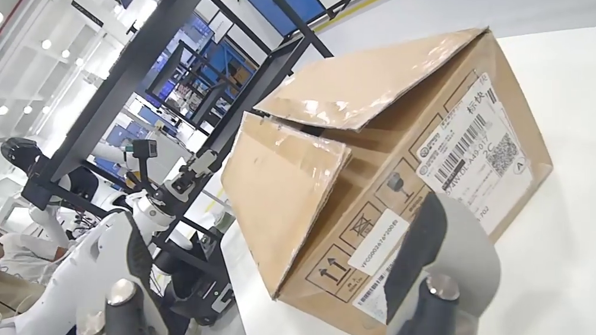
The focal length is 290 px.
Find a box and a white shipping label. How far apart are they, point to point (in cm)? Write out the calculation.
Box: at (326, 182), depth ≈ 19.8 cm
White shipping label: at (389, 230), depth ≈ 21.3 cm
Gap in the image plane ≈ 6.1 cm
Depth gap = 21.3 − 19.8 = 1.5 cm
Total distance = √(gap in the image plane² + depth gap²) = √(6.1² + 1.5²) = 6.3 cm
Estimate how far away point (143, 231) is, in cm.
52.0
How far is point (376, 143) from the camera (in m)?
0.213
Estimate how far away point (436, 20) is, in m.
1.786
